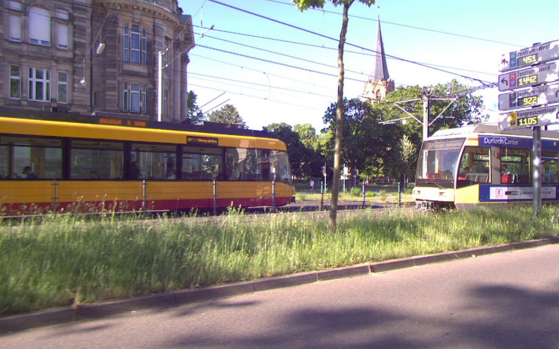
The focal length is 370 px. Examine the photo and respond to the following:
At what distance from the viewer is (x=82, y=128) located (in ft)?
37.3

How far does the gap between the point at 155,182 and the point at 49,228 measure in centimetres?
678

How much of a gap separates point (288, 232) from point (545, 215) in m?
7.88

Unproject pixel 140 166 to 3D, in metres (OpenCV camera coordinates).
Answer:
(-4.73, -0.26, 12.31)

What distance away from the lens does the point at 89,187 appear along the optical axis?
37.5ft

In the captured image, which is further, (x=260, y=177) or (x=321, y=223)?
(x=260, y=177)

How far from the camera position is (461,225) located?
8471mm

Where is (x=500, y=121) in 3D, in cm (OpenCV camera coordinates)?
(680, -157, 1158)

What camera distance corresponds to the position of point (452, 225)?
830cm

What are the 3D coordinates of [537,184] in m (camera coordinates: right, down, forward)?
(9.76, 0.35, 14.29)

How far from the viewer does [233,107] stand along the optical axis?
69127mm

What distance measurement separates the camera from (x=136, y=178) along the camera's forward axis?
12246 mm

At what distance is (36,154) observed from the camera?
1058cm

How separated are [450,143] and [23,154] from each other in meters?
14.8

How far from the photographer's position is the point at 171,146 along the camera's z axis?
50.2ft

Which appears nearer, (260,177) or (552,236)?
(552,236)

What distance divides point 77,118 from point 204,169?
182 inches

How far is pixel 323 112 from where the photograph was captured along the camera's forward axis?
55599 millimetres

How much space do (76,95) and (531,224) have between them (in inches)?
1286

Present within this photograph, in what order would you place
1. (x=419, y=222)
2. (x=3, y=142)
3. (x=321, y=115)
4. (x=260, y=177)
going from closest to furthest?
(x=419, y=222), (x=3, y=142), (x=260, y=177), (x=321, y=115)

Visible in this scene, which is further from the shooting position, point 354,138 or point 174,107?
point 354,138

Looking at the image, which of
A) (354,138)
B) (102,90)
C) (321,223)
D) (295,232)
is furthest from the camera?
(354,138)

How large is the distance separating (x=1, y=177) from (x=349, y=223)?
9.72 meters
